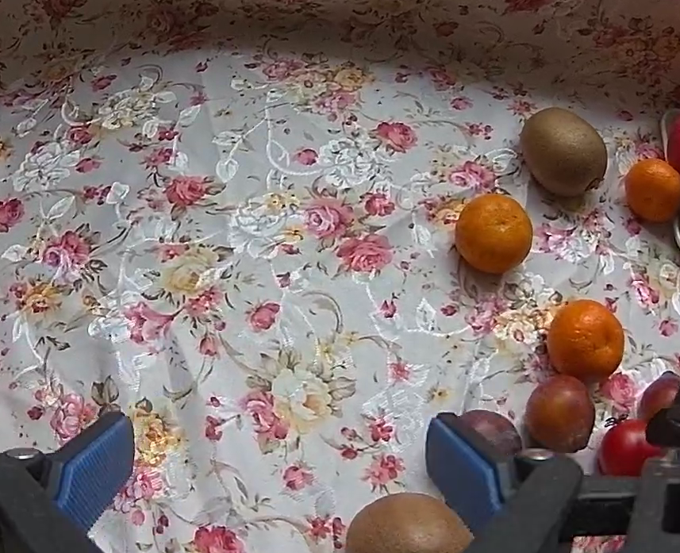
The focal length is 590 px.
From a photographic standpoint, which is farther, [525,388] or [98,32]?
[98,32]

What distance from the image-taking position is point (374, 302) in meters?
0.31

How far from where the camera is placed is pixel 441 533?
0.22m

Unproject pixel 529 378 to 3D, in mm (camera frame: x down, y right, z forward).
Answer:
(54, 102, 304)

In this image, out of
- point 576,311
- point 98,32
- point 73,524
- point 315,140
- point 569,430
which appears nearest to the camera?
point 73,524

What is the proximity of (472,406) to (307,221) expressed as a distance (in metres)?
0.14

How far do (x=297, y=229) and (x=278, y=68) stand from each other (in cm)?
13.0

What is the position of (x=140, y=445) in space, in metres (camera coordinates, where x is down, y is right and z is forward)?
(0.079, -0.092, 0.258)

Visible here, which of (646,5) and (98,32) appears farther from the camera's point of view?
(98,32)

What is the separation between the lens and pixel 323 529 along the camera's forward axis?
258mm

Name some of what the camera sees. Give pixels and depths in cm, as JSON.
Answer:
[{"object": "kiwi", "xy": [407, 542], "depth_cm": 22.0}]

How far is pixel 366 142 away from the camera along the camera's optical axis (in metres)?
0.36

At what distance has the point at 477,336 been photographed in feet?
1.02

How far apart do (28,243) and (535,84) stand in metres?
0.36

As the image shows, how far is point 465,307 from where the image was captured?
318mm

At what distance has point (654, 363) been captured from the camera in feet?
1.03

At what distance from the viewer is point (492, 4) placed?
365mm

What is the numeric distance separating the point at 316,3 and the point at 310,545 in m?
0.34
